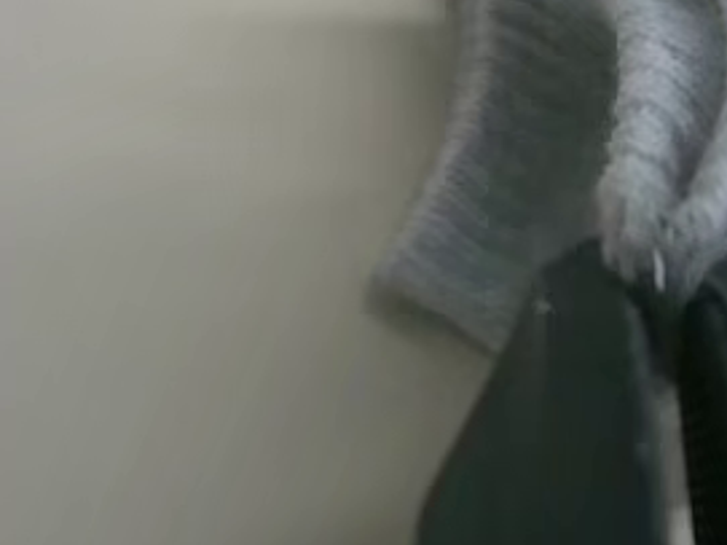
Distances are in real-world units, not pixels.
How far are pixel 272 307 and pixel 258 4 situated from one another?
0.118 ft

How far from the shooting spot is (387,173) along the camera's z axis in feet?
0.393

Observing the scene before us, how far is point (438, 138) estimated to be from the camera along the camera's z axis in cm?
11.9

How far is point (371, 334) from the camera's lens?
114 millimetres

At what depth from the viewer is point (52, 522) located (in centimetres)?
10.0

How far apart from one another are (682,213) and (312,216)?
1.75 inches

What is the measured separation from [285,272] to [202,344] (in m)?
0.011

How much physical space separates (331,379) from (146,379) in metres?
0.018

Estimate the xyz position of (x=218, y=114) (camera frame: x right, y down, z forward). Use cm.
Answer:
(-1.5, -1.7, 11.7)

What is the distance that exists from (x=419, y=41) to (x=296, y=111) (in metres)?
0.018

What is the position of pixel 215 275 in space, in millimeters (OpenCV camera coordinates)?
(-15, 0, 111)

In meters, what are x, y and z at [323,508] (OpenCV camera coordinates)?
(-0.004, 0.023, 0.108)

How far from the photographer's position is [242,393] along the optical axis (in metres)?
0.108

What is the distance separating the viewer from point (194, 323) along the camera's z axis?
10.9 cm

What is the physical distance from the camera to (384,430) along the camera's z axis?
112 millimetres

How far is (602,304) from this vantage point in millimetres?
78

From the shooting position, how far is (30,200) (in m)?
0.108
